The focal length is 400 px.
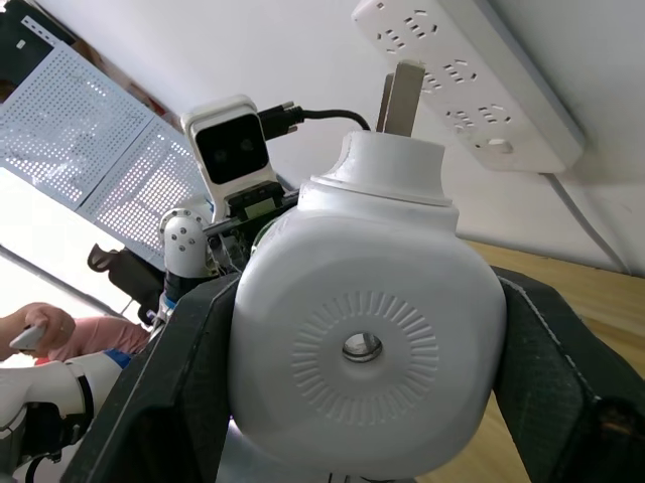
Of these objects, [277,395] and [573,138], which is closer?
[277,395]

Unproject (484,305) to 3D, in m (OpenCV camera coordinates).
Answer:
(0.032, 0.013, 0.078)

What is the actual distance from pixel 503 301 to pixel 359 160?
0.04m

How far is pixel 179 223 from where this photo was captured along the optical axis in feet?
1.20

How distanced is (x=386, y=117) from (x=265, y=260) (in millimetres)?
41

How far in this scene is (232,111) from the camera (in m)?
0.24

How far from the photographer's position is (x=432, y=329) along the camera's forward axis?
0.08m

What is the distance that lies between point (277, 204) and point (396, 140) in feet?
0.59

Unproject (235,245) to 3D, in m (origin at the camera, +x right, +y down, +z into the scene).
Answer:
(-0.055, 0.002, 0.252)

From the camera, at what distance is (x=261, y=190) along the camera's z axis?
0.832 ft

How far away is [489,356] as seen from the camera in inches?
3.11

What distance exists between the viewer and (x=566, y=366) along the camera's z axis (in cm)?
6.1

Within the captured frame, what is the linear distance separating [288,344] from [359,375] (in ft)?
0.05

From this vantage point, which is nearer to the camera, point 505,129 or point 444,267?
point 444,267

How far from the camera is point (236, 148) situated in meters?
0.25

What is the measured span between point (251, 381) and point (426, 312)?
38 millimetres

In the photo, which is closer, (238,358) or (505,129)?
(238,358)

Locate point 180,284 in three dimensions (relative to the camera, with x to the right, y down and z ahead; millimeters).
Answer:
(-136, 41, 380)

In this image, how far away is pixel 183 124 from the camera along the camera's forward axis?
235 millimetres

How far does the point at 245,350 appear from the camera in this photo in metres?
0.08
